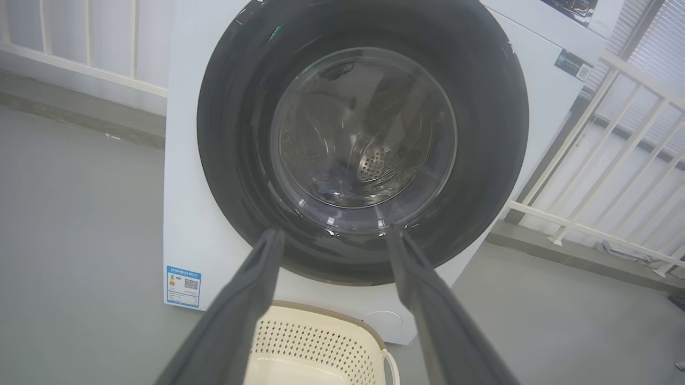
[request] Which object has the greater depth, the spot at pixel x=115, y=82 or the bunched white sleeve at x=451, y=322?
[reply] This photo doesn't show any bunched white sleeve.
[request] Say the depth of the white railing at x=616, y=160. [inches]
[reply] 43.0 inches
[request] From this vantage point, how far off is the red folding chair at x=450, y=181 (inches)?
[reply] I can't spot any red folding chair.
